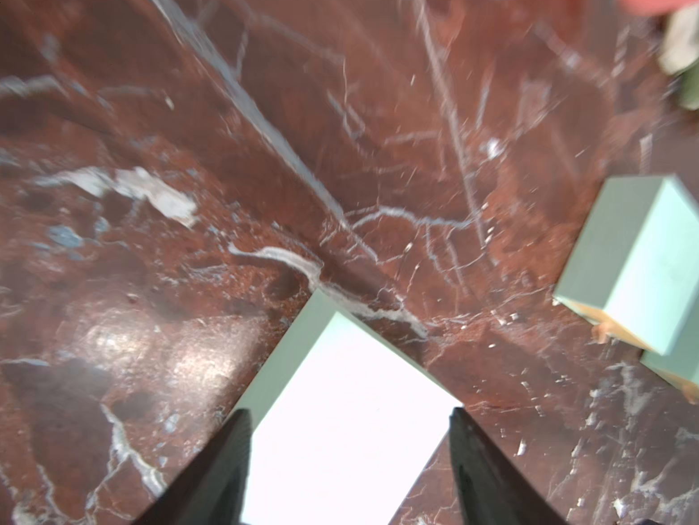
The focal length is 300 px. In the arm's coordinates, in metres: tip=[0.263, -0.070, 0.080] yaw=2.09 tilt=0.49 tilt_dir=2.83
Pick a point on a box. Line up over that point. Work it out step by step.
Box: at (648, 243)
Where the gripper would land: (319, 370)
Offset right in the picture ≈ 0.222 m
Offset up in the picture ≈ 0.041 m
Picture right, in the arm's axes = (cos(yaw), sin(yaw)) = (cos(2.09), sin(2.09)) = (-0.496, 0.868)
Picture up, in the arm's axes = (-sin(yaw), cos(yaw)) = (-0.868, -0.496)
Move = offset right × picture right + offset up × picture up = 0.222 × (-0.496, 0.868) + 0.041 × (-0.868, -0.496) = (-0.146, 0.172) m
Target = tip + move = (0.263, -0.070) + (-0.146, 0.172) = (0.117, 0.102) m
Length of the move = √((-0.146)² + 0.172²) = 0.226 m
Lined up before moving (within 0.02 m)? 0.226 ≥ 0.02, so no
